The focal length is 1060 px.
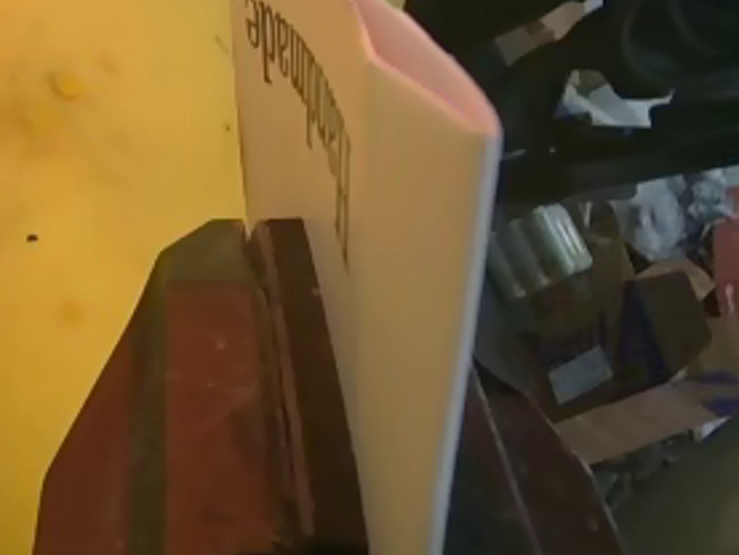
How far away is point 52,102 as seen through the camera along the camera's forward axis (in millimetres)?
199

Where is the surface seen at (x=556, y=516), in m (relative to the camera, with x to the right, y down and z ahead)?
(0.011, 0.014, 0.068)

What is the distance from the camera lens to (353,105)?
65 millimetres

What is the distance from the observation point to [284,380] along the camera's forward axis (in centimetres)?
6.8

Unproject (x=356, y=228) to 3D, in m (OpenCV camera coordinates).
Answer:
(-0.001, -0.003, 0.065)

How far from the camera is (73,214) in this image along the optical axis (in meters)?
0.190

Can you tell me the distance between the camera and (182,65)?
9.73 inches

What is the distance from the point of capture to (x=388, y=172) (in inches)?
2.41

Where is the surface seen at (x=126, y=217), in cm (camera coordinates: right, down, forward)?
(-4.8, -1.2, 20.4)

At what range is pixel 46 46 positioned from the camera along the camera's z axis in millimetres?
205

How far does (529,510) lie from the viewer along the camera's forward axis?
68 millimetres

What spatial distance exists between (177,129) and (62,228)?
55mm

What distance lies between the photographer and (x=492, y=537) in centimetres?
6.4
